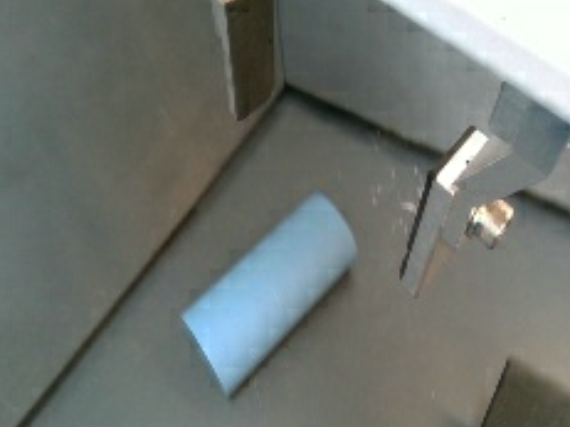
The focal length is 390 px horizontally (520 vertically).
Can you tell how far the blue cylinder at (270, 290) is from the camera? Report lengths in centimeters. It's 21.1 cm away.
